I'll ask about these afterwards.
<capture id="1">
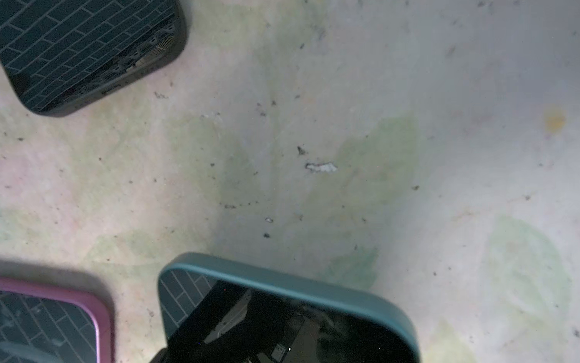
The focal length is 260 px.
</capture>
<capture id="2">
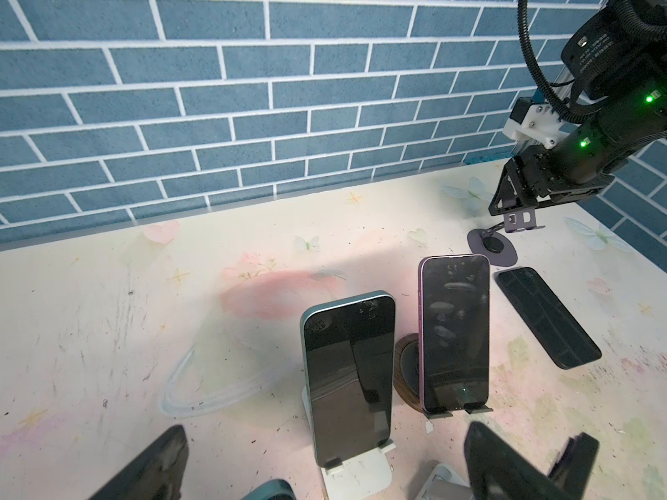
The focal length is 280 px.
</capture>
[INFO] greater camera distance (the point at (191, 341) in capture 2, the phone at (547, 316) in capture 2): phone at (547, 316) in capture 2
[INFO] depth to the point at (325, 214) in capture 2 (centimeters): 49.3
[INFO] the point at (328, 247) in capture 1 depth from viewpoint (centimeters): 10.5
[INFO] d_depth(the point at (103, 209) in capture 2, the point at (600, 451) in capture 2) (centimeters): 12.7
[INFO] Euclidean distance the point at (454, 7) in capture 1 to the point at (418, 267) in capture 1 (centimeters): 8.5
